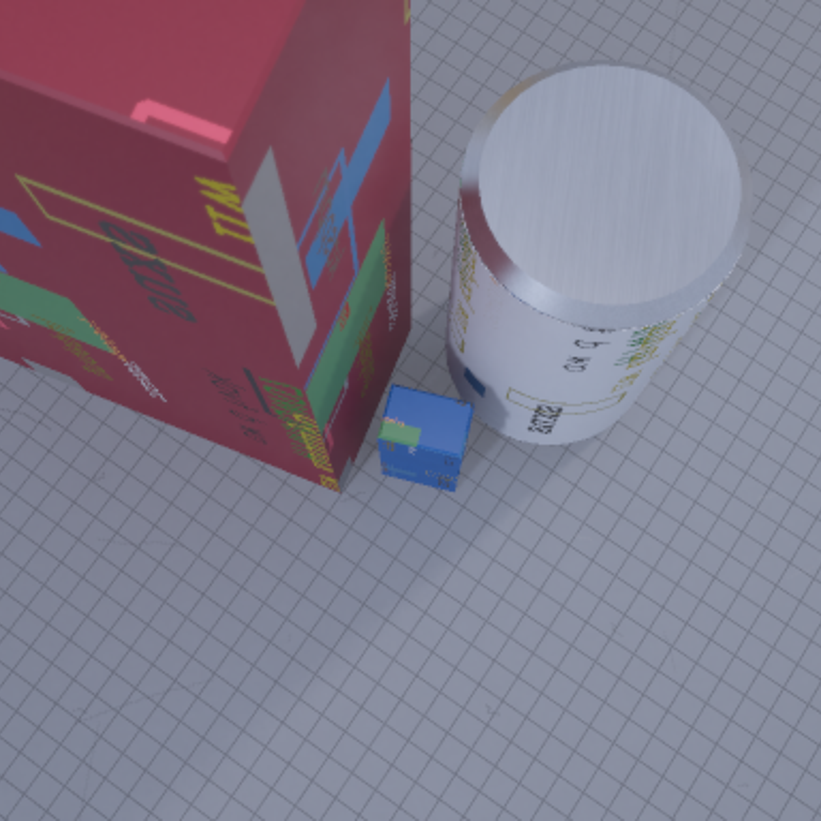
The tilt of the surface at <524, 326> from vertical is 0°.
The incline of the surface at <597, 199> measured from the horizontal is 0°.
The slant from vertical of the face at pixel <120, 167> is 0°.
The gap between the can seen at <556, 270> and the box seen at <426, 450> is 0.009 meters.
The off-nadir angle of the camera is 15°.
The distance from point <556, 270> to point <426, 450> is 0.079 meters.
